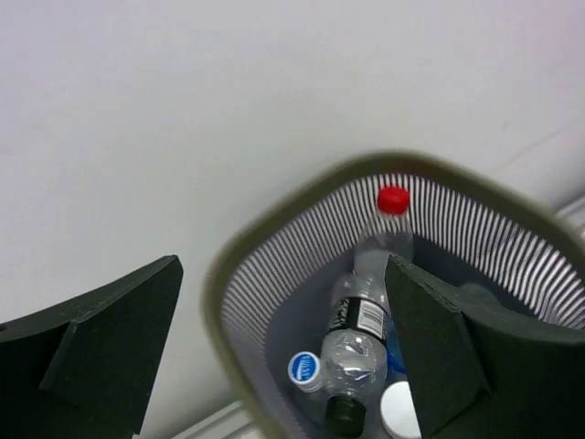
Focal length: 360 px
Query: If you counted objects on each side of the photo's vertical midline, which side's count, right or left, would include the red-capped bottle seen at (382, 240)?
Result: right
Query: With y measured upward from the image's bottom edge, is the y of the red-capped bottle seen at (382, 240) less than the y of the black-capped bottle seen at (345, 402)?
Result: no
